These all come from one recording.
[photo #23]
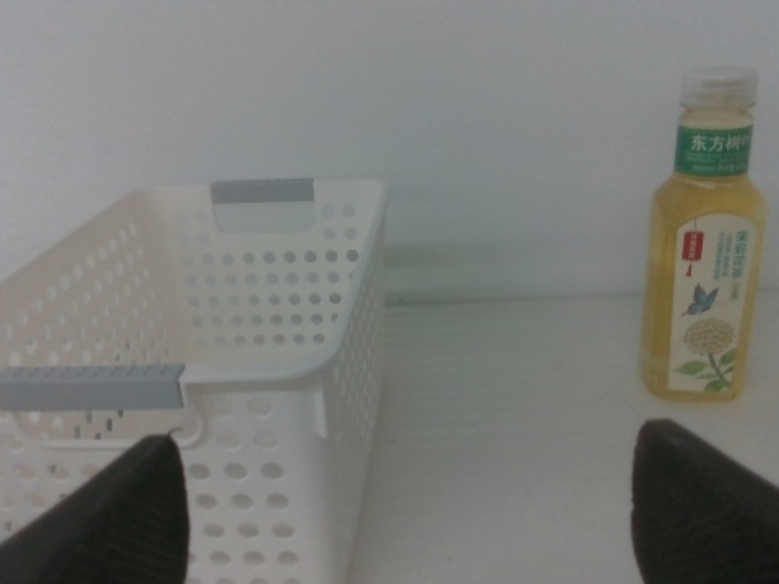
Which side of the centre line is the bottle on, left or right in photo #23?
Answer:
right
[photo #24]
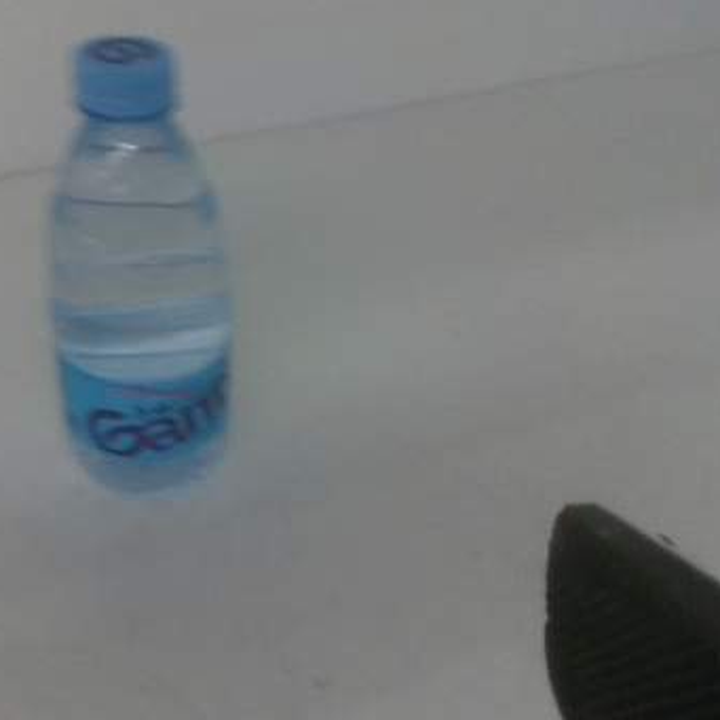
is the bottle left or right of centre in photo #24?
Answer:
left
